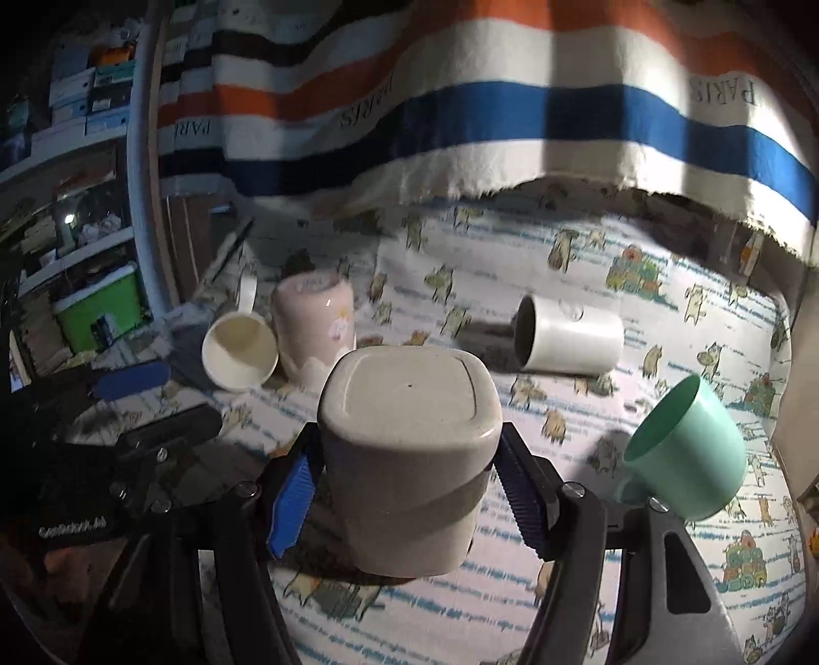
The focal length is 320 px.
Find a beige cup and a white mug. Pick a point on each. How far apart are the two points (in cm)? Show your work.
Beige cup: at (311, 306), depth ≈ 26.1 cm
White mug: at (240, 349), depth ≈ 32.2 cm
Gap in the image plane ≈ 11.5 cm
Depth gap = 32.2 - 26.1 = 6.1 cm
Total distance = √(gap in the image plane² + depth gap²) = √(11.5² + 6.1²) = 13.0 cm
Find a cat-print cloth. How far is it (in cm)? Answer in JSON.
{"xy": [445, 275], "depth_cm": 41.3}
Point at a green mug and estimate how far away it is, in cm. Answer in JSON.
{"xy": [669, 448], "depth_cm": 14.2}
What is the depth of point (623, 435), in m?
0.24
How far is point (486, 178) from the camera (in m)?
0.26
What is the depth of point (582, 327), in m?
0.28
